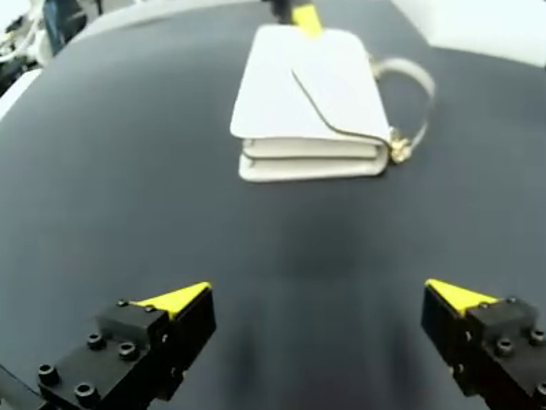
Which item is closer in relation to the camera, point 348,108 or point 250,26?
point 348,108

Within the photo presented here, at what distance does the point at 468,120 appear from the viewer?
11.52 inches

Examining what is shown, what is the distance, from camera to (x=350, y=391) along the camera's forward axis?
16.1 centimetres

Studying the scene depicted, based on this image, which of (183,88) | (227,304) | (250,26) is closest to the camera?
(227,304)

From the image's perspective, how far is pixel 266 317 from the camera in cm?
19.8

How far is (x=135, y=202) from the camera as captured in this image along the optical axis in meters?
0.268

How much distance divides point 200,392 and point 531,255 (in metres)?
0.298

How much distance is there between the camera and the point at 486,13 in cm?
32.8

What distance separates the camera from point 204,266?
0.225 meters

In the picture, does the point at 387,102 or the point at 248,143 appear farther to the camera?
the point at 387,102

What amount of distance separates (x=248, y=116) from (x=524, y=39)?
22.50 inches

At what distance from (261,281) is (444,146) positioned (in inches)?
9.22

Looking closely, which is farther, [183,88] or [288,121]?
[183,88]

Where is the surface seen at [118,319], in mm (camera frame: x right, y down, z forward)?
(-50, 37, 79)

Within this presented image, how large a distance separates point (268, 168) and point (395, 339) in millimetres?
176

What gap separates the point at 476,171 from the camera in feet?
0.816

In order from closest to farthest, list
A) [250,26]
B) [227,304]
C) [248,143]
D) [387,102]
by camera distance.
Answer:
1. [227,304]
2. [248,143]
3. [387,102]
4. [250,26]

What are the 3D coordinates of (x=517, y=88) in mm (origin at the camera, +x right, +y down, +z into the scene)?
(405, -190, 332)

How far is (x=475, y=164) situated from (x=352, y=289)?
0.636 ft

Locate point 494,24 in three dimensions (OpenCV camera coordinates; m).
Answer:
(0.393, -0.328, 0.340)

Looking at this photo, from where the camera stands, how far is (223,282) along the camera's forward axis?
0.709ft

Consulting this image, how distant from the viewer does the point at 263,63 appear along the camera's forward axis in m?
0.275

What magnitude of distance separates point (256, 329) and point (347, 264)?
0.083 m
